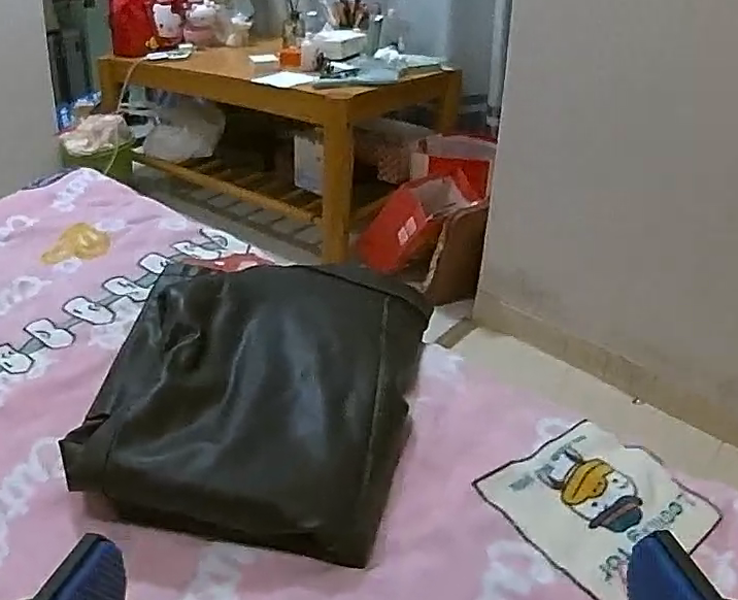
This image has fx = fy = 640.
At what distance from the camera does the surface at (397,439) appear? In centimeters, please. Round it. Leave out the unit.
50
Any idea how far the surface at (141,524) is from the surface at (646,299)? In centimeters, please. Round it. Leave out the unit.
101
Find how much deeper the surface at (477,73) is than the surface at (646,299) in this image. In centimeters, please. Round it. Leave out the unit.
54
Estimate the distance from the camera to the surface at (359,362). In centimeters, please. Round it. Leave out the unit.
54
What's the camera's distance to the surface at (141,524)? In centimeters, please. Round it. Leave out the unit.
46
